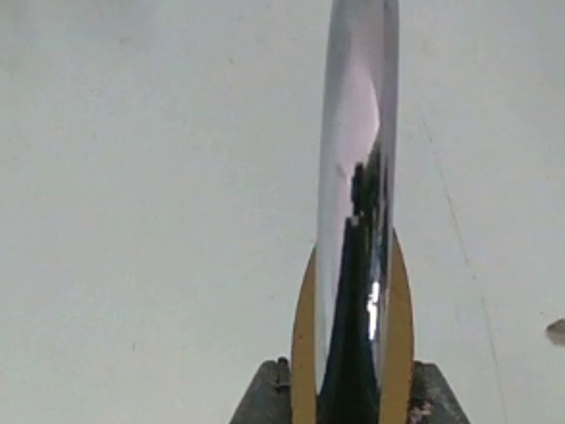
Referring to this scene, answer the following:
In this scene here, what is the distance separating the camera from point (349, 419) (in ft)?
0.295

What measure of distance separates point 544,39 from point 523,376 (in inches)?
4.99

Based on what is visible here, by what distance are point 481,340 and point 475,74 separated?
0.095 metres

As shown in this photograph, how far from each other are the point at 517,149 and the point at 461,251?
1.63 inches

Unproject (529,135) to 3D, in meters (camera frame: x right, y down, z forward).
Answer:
(0.088, -0.027, 0.288)

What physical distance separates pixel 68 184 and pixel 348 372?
0.132 m

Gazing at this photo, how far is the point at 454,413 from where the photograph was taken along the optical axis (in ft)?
0.364

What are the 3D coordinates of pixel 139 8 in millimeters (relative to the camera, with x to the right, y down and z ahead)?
(-33, -48, 207)

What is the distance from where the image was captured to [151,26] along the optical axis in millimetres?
209

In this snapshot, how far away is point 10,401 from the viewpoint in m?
0.207

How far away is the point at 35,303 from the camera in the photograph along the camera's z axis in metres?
0.206

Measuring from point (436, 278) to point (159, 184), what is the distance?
0.106m

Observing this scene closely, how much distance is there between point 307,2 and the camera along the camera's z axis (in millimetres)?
231

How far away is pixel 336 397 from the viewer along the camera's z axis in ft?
0.294

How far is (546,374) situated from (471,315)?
0.056m

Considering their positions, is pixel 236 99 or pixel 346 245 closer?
pixel 346 245

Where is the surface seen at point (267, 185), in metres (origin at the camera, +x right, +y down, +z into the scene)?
(-0.003, -0.007, 0.234)

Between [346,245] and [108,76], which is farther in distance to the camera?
[108,76]

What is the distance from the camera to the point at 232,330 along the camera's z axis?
237 millimetres

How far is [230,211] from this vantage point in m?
0.230
